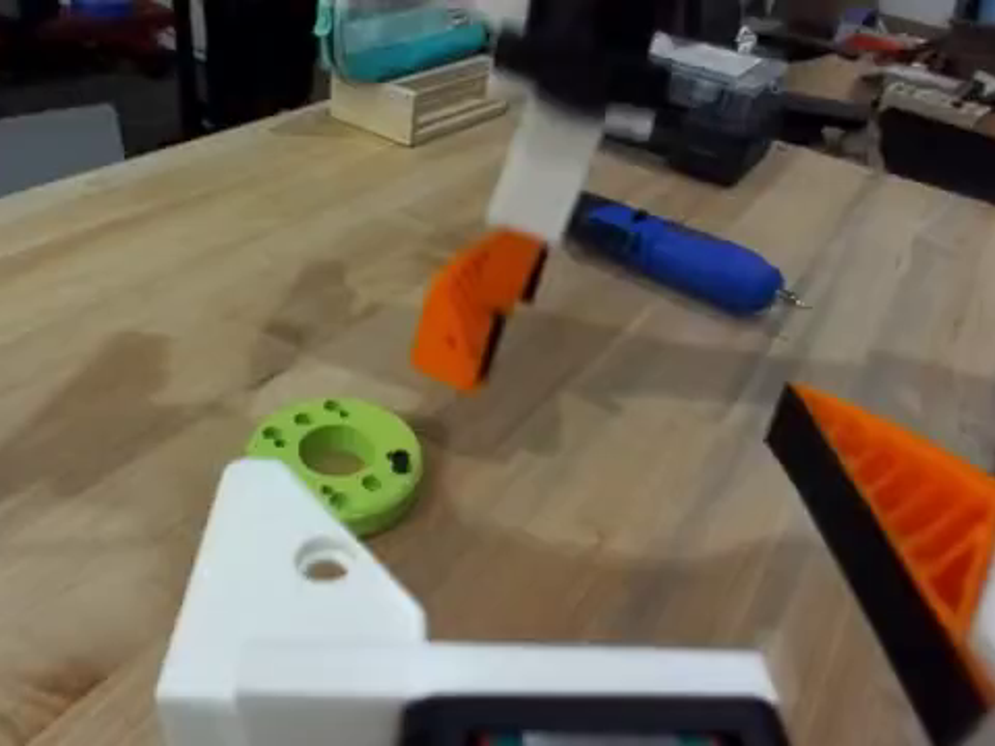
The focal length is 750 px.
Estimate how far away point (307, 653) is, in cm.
9.1
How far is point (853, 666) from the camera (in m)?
0.34
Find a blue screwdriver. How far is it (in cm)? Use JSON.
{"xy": [683, 257], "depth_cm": 56.6}
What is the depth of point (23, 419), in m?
0.41
